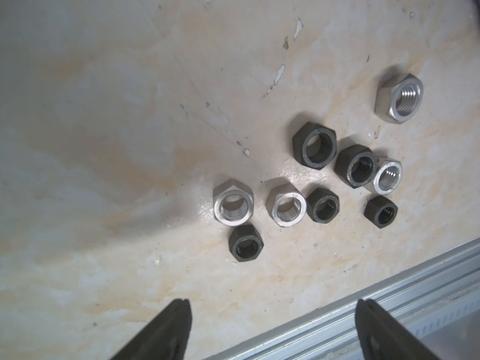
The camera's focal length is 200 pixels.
To help someone find the silver nut at (399, 98), should I tell them to look right of the black nut at (319, 145) in the image?
[A] yes
[B] no
[A]
A tool is carried from the silver nut at (399, 98) straight over to the black nut at (319, 145). Does it head right or left in the picture?
[A] right
[B] left
[B]
